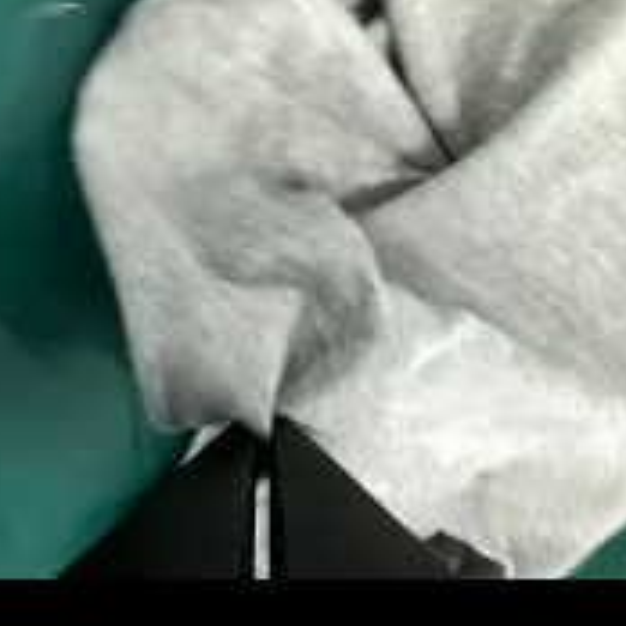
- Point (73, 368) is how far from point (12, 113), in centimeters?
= 4.7
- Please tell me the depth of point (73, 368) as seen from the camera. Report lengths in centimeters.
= 15.3
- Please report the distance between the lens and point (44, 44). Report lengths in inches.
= 5.1
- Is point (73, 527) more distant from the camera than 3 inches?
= Yes
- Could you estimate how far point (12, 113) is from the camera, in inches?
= 5.1
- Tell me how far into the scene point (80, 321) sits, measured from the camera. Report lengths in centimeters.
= 15.1
